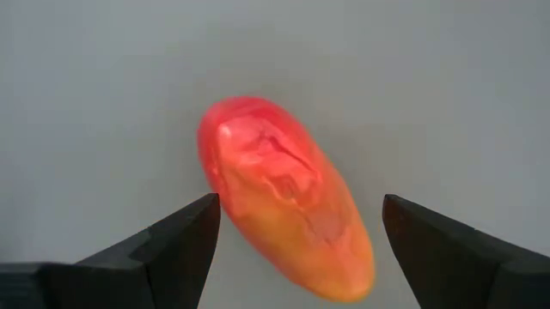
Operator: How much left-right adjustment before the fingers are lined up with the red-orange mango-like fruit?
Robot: From here, 0.7 centimetres left.
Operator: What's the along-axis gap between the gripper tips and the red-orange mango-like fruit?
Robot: That'd be 1.6 centimetres.
